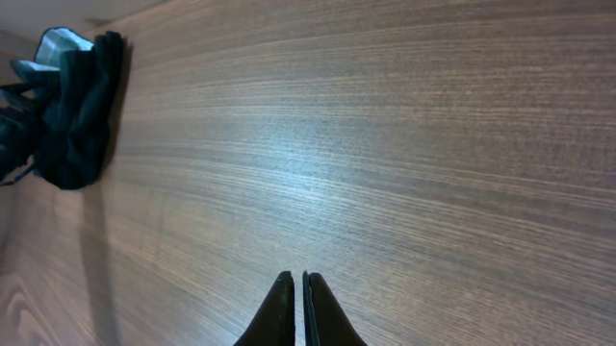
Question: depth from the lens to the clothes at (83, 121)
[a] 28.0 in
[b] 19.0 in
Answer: b

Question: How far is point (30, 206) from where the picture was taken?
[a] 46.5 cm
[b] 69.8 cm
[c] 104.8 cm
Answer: b

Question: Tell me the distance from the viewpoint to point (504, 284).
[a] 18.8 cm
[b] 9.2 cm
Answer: a

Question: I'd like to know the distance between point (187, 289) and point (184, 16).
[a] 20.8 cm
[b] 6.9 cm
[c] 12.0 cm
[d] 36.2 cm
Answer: d

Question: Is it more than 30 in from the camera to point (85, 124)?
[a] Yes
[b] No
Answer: b

